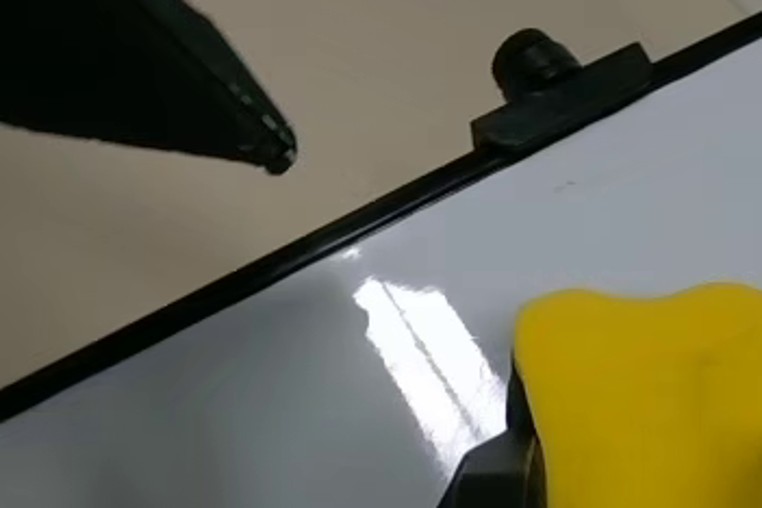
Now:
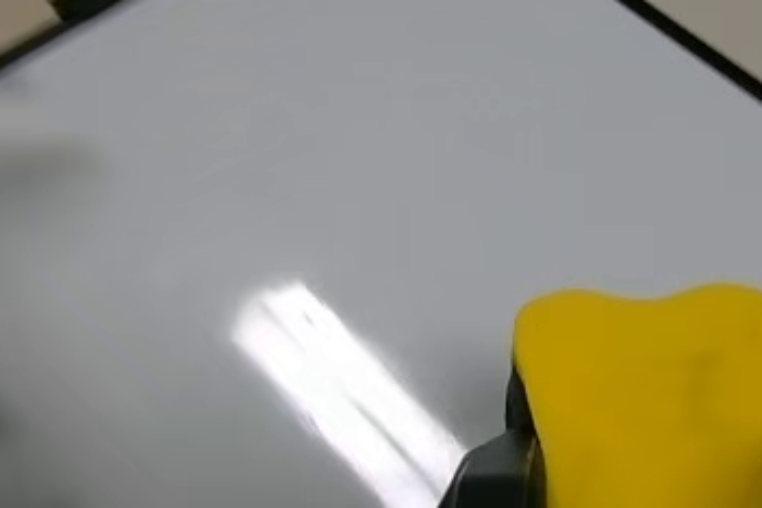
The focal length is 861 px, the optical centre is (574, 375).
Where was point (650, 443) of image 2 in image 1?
moved
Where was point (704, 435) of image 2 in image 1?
moved
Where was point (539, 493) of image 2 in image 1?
on the gripper
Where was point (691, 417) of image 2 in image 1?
moved
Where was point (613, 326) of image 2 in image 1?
moved
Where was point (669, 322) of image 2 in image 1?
moved
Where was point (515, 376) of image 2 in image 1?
on the gripper
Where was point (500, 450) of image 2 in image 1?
on the gripper
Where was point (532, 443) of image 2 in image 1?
on the gripper
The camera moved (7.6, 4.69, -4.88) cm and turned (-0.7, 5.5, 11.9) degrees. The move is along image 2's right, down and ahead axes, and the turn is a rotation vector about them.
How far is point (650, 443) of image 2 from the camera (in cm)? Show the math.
Match in image 1: it moved, so can't triangulate
Depth by eye ~ 9.2 cm
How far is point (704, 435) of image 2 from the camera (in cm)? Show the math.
Match in image 1: it moved, so can't triangulate
Depth by eye ~ 9.3 cm
